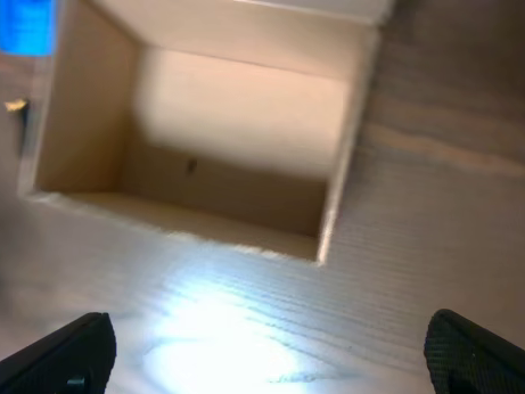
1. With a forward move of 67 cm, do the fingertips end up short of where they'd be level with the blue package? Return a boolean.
false
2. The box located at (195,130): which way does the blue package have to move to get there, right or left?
right
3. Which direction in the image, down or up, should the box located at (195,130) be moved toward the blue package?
up
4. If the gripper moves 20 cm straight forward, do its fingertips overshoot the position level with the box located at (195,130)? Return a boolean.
false
